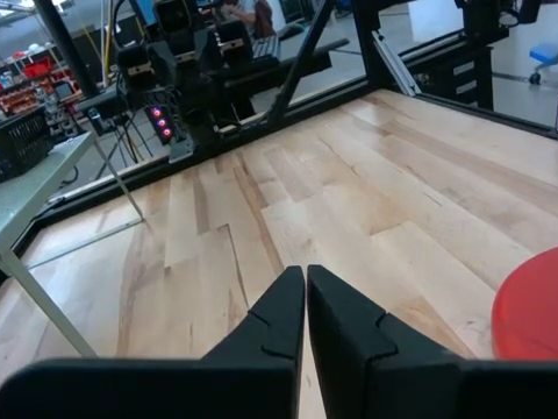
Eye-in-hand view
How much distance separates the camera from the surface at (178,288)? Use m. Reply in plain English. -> The range from the camera to the surface at (178,288) is 0.403 metres.
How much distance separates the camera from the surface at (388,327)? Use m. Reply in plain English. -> The range from the camera to the surface at (388,327) is 0.069 metres.
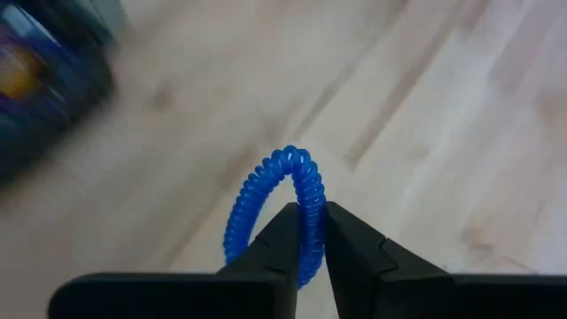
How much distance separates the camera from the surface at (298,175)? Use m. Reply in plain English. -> The range from the camera to the surface at (298,175) is 0.102 metres.
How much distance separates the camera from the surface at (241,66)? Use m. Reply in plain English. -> The range from the camera to the surface at (241,66) is 0.196 metres.
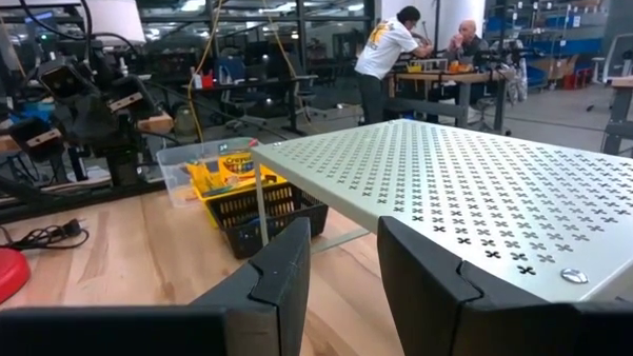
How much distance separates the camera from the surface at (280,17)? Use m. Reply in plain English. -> The range from the camera to the surface at (280,17) is 4.441 metres.
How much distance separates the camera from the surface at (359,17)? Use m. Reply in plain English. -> The range from the camera to the surface at (359,17) is 4.805 metres.
